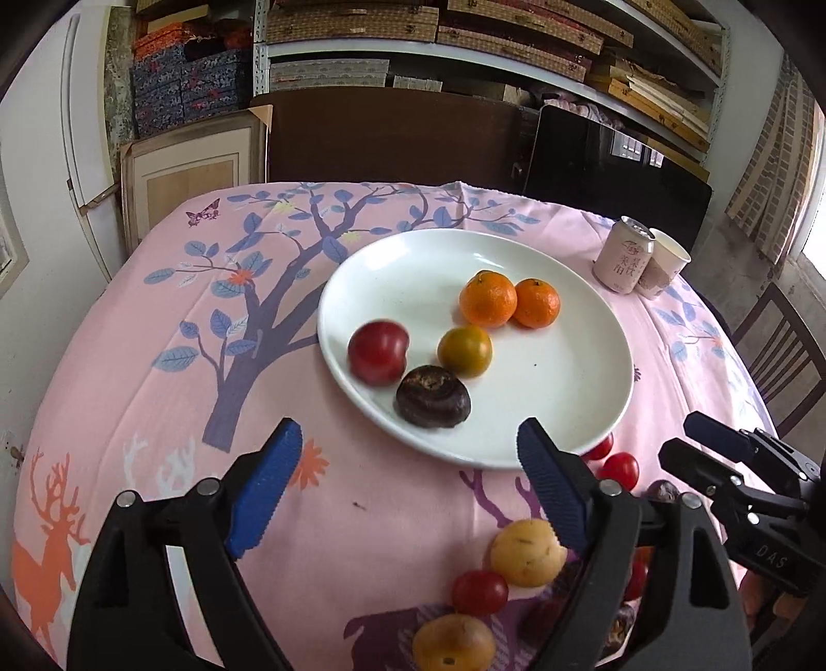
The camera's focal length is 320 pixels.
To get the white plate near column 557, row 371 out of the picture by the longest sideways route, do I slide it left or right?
left
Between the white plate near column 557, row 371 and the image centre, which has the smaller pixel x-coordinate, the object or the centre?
the centre
